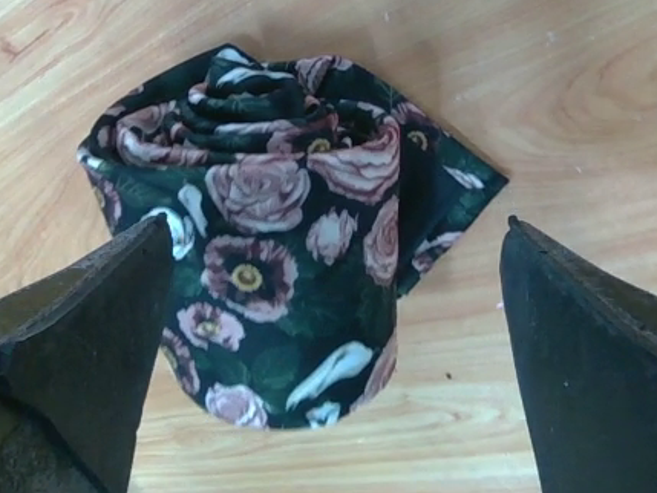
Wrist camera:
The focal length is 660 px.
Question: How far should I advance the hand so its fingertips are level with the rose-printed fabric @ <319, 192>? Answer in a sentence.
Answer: The forward distance from the fingertips along the gripper's pointing direction to the rose-printed fabric @ <319, 192> is 0.005 m.

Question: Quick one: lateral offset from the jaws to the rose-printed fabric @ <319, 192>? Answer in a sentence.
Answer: The lateral move that lines the hand up with the rose-printed fabric @ <319, 192> is 0.004 m to the left.

